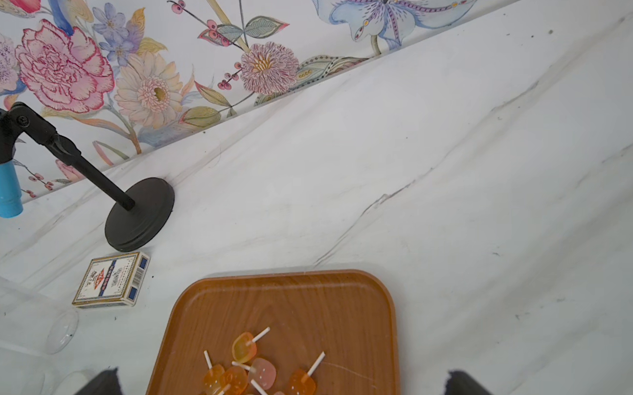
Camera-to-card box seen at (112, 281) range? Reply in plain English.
The camera is 0.373 meters from the card box seen at (112, 281).
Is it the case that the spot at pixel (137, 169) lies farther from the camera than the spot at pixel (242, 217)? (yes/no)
yes
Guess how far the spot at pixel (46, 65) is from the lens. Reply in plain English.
0.456 meters.
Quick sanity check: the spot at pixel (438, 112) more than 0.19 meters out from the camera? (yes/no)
yes
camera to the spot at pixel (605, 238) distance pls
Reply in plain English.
It's roughly 0.252 meters from the lens.
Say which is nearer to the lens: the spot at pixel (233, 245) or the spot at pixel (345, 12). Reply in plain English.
The spot at pixel (233, 245), I think.
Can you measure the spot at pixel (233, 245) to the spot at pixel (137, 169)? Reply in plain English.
About 0.289 meters.
